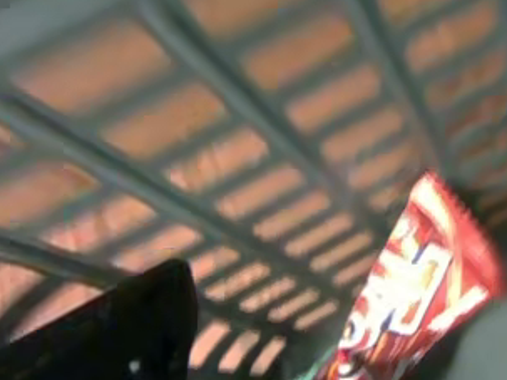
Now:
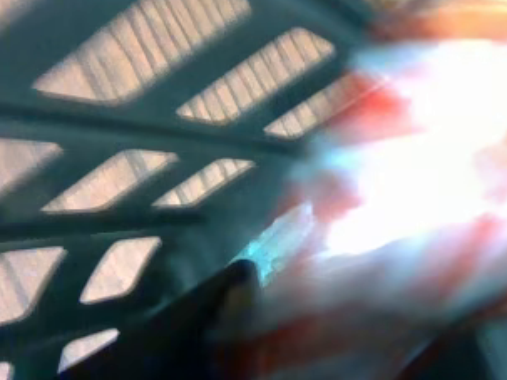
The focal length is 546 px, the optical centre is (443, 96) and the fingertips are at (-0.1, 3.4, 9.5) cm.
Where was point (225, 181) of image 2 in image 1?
[322, 316]
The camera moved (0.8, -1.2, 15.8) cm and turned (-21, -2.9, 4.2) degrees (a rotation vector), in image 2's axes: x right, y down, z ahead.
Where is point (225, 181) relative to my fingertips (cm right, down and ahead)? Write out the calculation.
Match in image 1: (322, 316)
Lens distortion: small
Corrected for the turn = (322, 316) rotated by (21, 2.9, -4.2) degrees = (367, 111)
Shift in x = 367 - 225 = 142 px
Pixels from centre = 367 - 443 = -76 px
Depth = (focal length * move right - pixels from centre * move ahead) / shift = (546 * 0.8 - (-76) * 15.8) / 142 = (436.8 - (-1200.8)) / 142 = 1637.6 / 142 = 11.5 cm
Right of the camera = (x - centre x) * depth / focal length = (225 - 443) * 11.5 / 546 = -4.6 cm
Down from the camera = (y - centre y) * depth / focal length = (181 - 96) * 11.5 / 546 = 1.8 cm
Offset = (right, down, depth) - fingertips = (-4.6, 1.8, 11.5) - (-0.1, 3.4, 9.5) = (-4.5, -1.6, 2.0) cm
Would closing now pinch that exact spot? no
